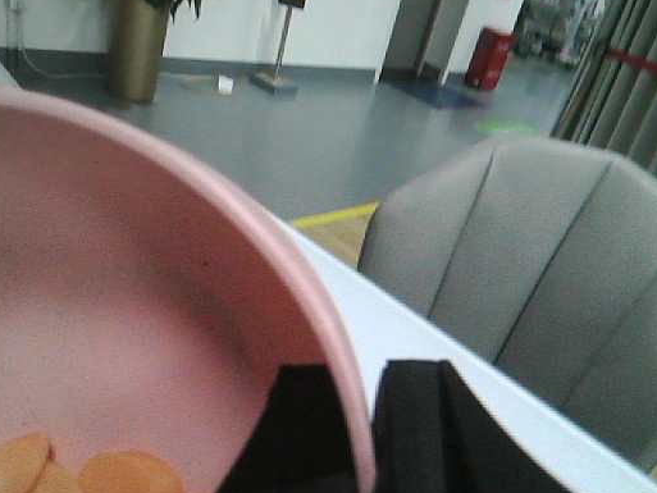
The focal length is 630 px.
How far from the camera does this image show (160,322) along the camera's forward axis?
15.8cm

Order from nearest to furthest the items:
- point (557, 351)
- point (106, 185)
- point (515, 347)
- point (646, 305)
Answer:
point (106, 185), point (646, 305), point (557, 351), point (515, 347)

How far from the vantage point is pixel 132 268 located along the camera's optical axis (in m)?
0.15

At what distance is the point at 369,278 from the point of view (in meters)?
0.92

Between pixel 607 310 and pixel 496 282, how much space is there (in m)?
0.16

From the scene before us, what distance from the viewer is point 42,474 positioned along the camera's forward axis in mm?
162

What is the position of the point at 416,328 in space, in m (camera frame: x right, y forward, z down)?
(0.095, 0.678, 0.088)

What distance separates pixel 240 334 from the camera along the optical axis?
15.2 cm

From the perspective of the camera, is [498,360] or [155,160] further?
[498,360]

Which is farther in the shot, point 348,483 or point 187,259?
point 187,259

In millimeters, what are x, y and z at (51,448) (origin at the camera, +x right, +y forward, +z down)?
(-70, 165, 51)

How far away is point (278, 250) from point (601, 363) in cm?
81.6

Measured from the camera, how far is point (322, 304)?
0.317 ft

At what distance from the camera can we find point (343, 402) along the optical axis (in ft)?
0.31

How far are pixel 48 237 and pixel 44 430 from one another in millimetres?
51

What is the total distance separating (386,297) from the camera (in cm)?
71.6

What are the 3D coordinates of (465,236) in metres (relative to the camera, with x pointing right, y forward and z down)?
(0.203, 0.925, -0.015)

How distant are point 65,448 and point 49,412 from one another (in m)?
0.01

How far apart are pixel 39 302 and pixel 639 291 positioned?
0.79 metres

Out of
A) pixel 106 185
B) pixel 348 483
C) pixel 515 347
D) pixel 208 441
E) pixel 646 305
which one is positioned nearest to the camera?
pixel 348 483

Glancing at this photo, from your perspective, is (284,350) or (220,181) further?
(284,350)

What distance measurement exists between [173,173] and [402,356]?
546 mm

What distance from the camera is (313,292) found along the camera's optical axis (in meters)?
0.10
